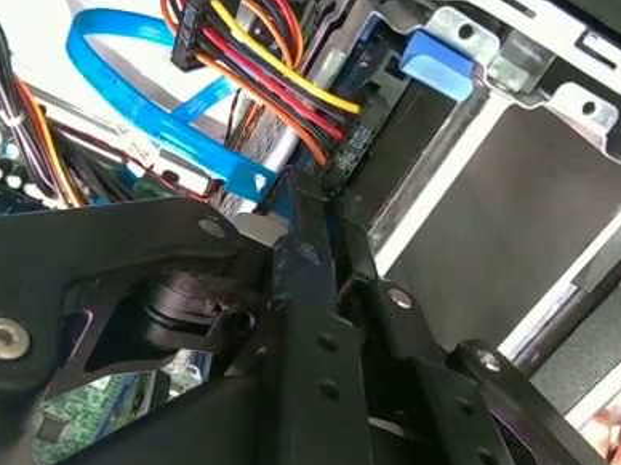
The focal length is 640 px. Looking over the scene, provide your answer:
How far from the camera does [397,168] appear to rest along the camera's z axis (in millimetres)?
166

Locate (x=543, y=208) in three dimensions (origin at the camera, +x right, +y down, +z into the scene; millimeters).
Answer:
(77, -8, 215)

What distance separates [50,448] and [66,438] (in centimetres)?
1.4

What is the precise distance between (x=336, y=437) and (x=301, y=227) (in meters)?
0.061

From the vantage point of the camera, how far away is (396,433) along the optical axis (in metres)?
0.095

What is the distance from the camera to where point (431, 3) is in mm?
144

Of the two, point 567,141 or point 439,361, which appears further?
point 567,141

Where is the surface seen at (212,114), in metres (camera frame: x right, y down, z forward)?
(-0.045, -0.054, 0.288)

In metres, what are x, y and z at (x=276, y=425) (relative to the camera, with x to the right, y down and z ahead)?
(-0.004, 0.023, 0.075)

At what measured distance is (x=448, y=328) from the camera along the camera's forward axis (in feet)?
0.804

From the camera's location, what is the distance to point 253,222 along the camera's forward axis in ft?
0.437

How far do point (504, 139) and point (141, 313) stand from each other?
0.205 m

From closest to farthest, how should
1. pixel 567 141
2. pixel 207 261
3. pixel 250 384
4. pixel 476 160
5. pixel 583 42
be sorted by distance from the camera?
1. pixel 250 384
2. pixel 207 261
3. pixel 583 42
4. pixel 567 141
5. pixel 476 160

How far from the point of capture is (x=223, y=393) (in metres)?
0.084

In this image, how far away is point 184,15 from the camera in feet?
0.499

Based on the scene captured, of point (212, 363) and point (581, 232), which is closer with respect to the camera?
point (212, 363)

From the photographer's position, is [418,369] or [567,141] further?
[567,141]

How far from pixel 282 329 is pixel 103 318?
29 millimetres

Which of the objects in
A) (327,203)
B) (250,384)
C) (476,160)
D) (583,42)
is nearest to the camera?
(250,384)

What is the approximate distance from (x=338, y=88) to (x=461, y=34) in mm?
32

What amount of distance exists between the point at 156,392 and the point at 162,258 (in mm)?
242

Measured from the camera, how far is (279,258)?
0.118 metres

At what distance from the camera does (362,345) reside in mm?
124
